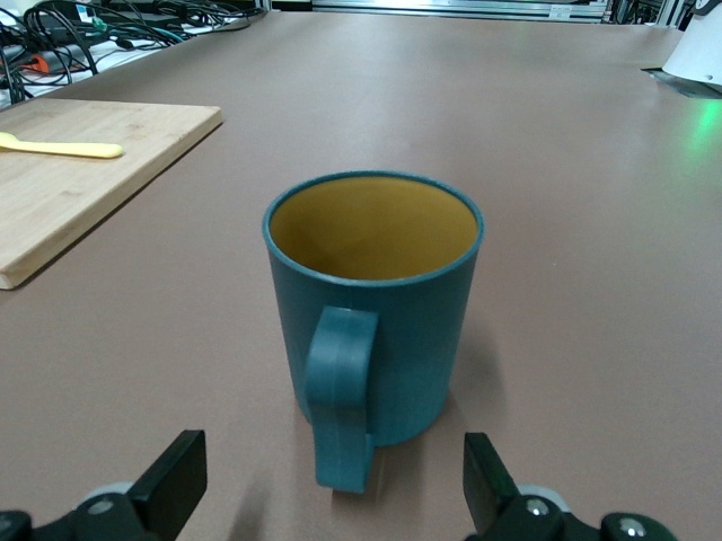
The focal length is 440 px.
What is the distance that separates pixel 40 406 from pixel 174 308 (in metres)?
0.080

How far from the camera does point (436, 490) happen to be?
0.174m

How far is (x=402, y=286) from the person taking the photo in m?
0.131

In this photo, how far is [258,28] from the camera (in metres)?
1.087

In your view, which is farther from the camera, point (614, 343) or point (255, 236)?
point (255, 236)

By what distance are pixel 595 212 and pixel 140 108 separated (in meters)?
0.503

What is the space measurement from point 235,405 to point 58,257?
19.3cm

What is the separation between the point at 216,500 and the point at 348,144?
38.3cm

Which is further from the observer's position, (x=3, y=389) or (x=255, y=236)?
(x=255, y=236)

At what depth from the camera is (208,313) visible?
256 millimetres

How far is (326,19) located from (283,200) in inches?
49.78

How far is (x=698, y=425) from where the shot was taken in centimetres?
19.8

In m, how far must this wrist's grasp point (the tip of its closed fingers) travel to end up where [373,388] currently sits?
0.027

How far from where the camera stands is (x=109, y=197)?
1.139 feet

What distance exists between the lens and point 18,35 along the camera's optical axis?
28.20 inches

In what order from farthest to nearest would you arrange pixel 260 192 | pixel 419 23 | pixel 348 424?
1. pixel 419 23
2. pixel 260 192
3. pixel 348 424

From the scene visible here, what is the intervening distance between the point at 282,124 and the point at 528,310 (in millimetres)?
386

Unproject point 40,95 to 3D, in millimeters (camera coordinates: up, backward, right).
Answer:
(253, -608, -455)

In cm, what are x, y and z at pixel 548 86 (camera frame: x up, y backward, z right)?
(29.8, -68.3, 29.0)

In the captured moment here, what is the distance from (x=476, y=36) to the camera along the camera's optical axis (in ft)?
3.377

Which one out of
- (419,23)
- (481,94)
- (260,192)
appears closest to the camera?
(260,192)

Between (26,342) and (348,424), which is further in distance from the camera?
(26,342)

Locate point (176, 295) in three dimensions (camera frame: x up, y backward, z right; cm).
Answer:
(-1.3, -26.9, -11.6)

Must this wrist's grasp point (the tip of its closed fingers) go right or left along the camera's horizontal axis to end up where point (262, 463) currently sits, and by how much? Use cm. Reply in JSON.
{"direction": "left", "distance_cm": 3.2}

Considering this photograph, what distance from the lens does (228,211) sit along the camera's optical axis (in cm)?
35.3

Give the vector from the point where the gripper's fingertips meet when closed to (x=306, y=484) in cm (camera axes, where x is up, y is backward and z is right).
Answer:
(-2.2, -1.1, -1.3)

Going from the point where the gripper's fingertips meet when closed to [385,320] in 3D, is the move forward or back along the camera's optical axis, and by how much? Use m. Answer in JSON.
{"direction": "back", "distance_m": 0.027}
